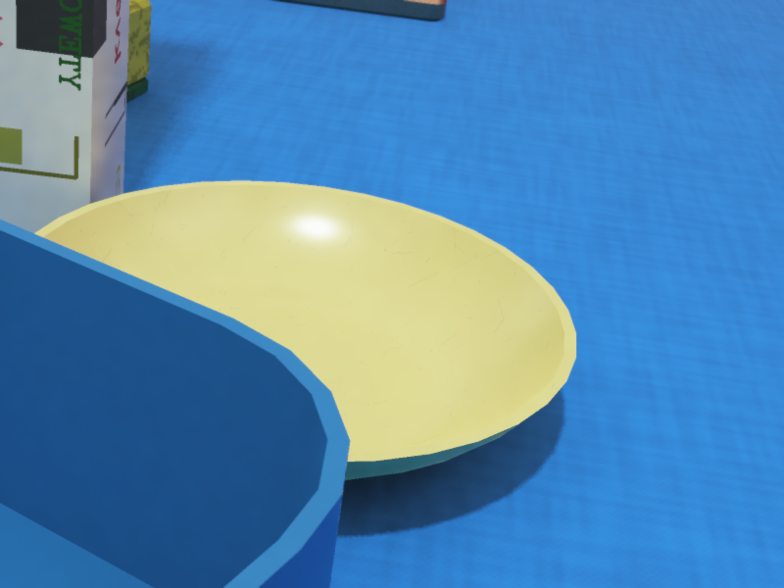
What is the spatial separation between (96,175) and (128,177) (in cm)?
7.8

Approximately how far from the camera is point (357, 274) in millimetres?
358

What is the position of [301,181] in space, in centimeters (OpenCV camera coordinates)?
(-3.2, -4.0, 43.9)

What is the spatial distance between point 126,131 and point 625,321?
202mm

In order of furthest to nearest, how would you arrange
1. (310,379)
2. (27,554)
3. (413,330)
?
1. (413,330)
2. (27,554)
3. (310,379)

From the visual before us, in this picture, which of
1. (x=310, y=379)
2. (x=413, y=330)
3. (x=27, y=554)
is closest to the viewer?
(x=310, y=379)

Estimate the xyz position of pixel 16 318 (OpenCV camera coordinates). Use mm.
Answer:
(-72, 5, 234)

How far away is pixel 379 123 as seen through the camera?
0.50 metres

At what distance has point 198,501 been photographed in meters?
0.23

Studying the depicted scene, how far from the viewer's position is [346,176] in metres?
0.45

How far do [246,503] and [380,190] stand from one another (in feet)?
0.78

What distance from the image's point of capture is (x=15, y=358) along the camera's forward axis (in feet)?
0.78

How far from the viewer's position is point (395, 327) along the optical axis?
0.34 metres

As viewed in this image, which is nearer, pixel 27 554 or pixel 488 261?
pixel 27 554

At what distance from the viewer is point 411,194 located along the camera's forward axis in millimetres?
442

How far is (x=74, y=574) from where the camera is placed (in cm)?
24.1

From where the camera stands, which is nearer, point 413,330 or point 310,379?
point 310,379

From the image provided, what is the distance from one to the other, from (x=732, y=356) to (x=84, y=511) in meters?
0.20

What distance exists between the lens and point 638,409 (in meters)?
0.33

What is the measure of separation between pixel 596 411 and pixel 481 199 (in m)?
0.14

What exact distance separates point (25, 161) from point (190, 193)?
47mm

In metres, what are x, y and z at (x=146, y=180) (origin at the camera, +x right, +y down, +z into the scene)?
(-0.084, -0.039, 0.422)
